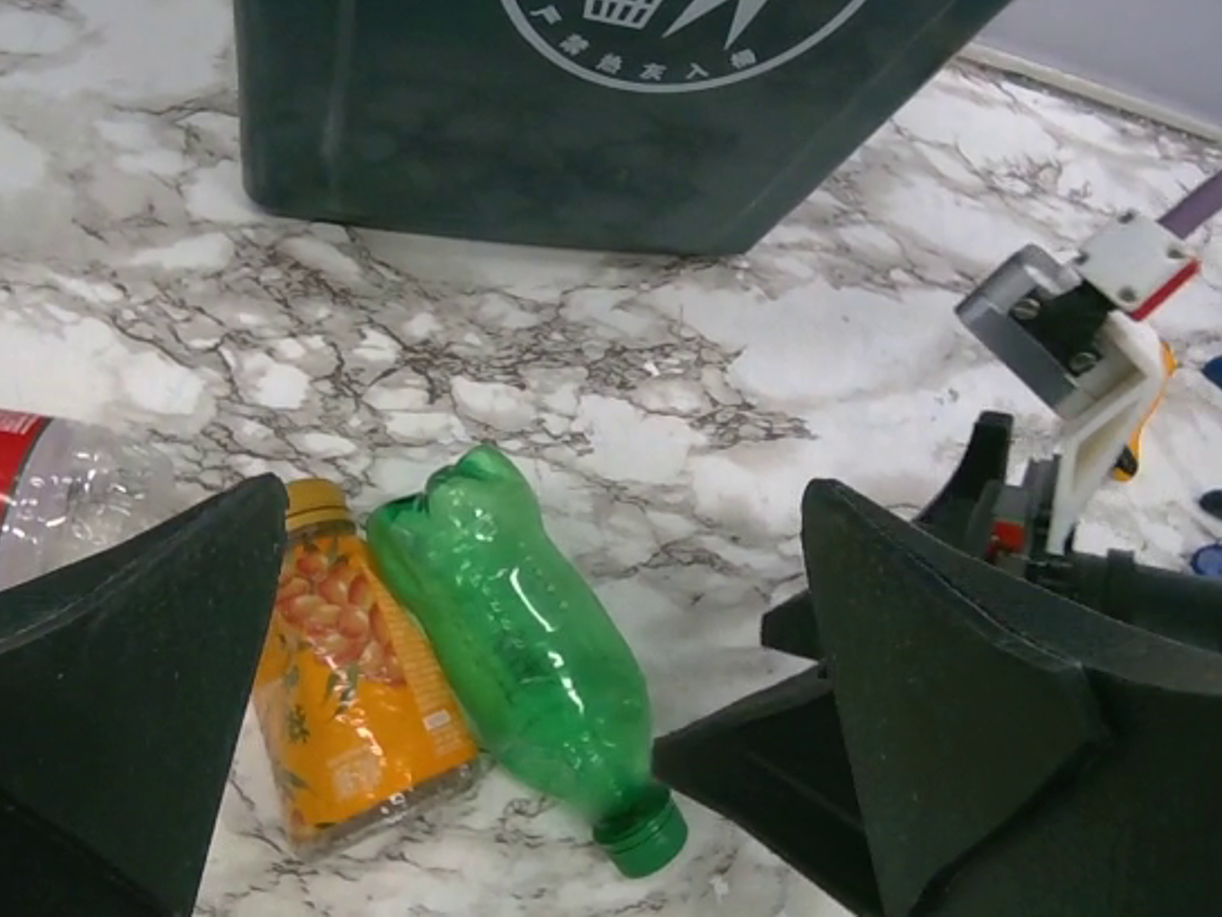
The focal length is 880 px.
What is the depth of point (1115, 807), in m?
0.06
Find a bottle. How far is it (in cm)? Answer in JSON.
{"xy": [542, 670], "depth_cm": 29.4}
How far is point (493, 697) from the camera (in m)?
0.30
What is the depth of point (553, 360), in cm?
41.3
